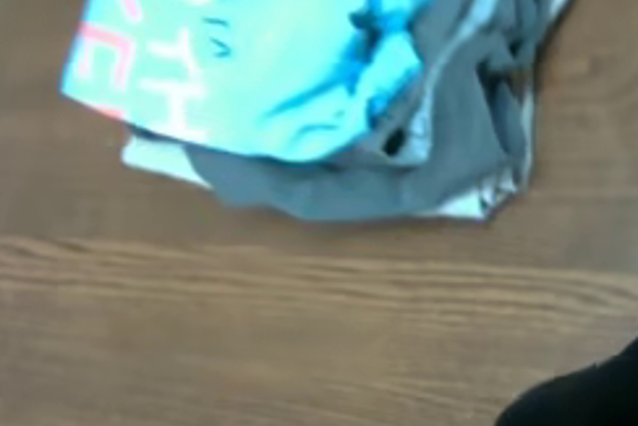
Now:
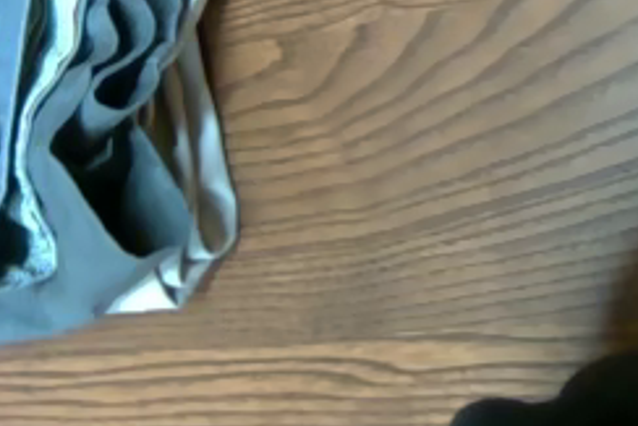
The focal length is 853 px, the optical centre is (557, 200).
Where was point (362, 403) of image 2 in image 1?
[597, 318]
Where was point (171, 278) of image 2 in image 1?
[487, 195]
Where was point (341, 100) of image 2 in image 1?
[629, 104]
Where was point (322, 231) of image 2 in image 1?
[594, 190]
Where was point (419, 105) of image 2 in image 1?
out of view
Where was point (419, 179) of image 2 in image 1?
out of view
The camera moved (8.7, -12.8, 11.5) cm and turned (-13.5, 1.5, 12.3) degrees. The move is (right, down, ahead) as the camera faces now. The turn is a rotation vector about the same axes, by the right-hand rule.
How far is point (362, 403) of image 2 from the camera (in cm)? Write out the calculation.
Same point in image 1: (597, 318)
Lens distortion: small
With the camera's turn undone = (597, 318) rotated by (13.5, -1.5, -12.3) degrees = (577, 109)
Disparity in y = 109 - 403 = -294 px
Pixels from centre = 109 - 200 = -91 px
Depth = (focal length * move down - pixels from centre * move ahead) / disparity = (853 * (-12.8) - (-91) * 11.5) / (-294) = (-10918.4 - (-1046.5)) / (-294) = -9871.9 / (-294) = 33.6 cm
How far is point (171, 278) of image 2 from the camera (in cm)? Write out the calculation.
Same point in image 1: (487, 195)
Lens distortion: small
With the camera's turn undone = (487, 195) rotated by (13.5, -1.5, -12.3) degrees = (441, 9)
Disparity in x = 441 - 171 = 270 px
Pixels from centre = 441 - 557 = -116 px
Depth = (focal length * move right - pixels from centre * move ahead) / disparity = (853 * 8.7 - (-116) * 11.5) / 270 = (7421.1 - (-1334)) / 270 = 8755.1 / 270 = 32.4 cm
